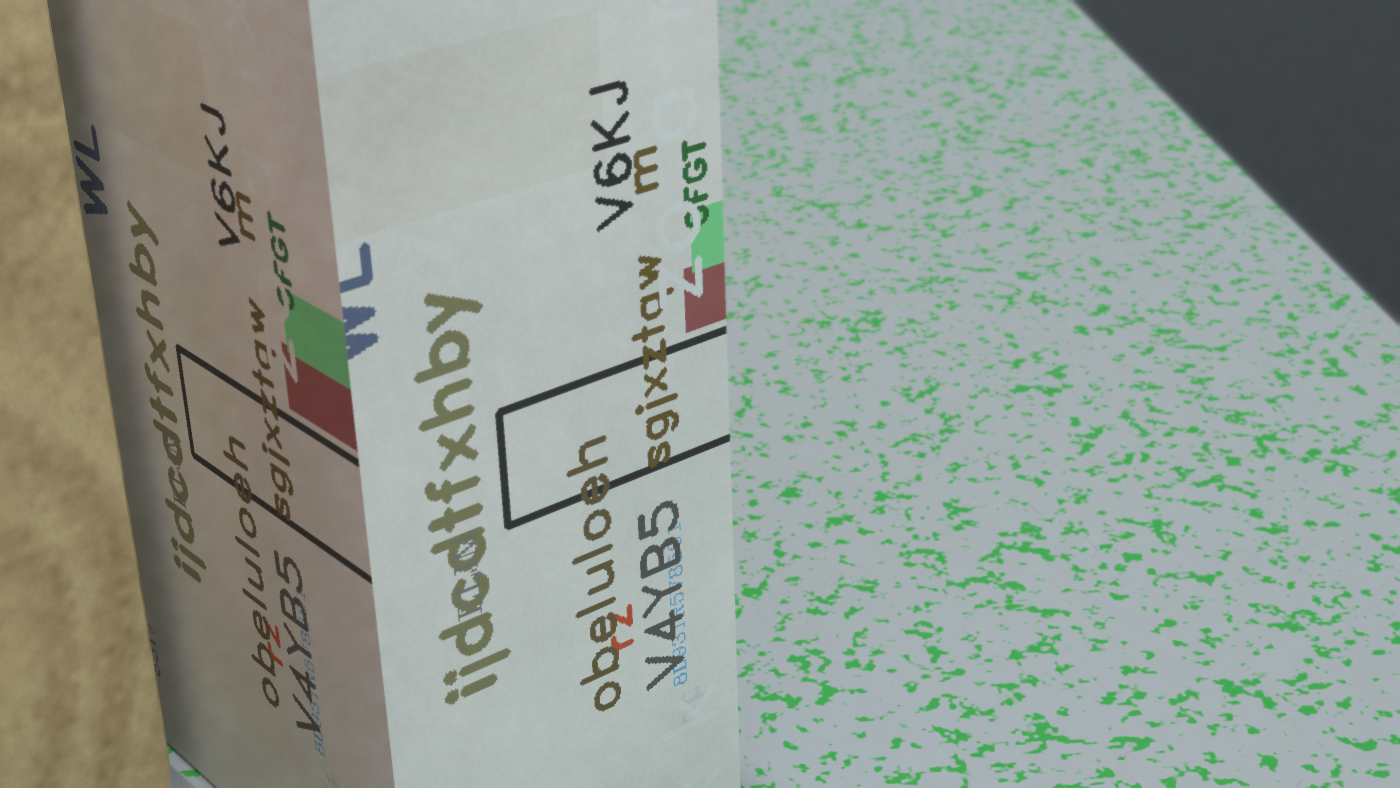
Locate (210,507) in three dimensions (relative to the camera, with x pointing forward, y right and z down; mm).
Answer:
(361, -78, 18)

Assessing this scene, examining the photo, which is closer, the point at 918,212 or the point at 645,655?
the point at 645,655

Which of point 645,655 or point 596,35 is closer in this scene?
point 596,35

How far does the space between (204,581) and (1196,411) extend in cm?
24.7

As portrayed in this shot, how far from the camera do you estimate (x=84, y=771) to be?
385mm

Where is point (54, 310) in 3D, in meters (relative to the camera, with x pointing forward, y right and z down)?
(0.355, -0.101, -0.013)

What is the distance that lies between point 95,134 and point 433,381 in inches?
3.03

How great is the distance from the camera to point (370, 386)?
0.31 metres

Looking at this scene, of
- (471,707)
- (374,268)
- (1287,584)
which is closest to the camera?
(374,268)

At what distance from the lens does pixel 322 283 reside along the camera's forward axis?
306 mm

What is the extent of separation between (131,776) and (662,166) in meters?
0.15

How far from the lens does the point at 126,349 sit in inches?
14.53

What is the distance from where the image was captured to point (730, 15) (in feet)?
2.71

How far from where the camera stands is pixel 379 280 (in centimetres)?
30.7

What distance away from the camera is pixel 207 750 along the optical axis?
15.58 inches

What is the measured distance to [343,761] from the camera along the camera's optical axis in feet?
1.15

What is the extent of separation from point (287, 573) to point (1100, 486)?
208 millimetres

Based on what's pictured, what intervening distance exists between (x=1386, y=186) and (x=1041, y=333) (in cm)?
225.9

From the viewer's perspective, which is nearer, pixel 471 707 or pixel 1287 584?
pixel 471 707

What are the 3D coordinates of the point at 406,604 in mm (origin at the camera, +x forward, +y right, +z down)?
(328, -43, 31)

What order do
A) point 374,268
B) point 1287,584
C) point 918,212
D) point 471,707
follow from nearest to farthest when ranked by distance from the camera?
point 374,268 < point 471,707 < point 1287,584 < point 918,212

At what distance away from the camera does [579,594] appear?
1.147 feet

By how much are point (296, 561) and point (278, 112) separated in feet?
0.24
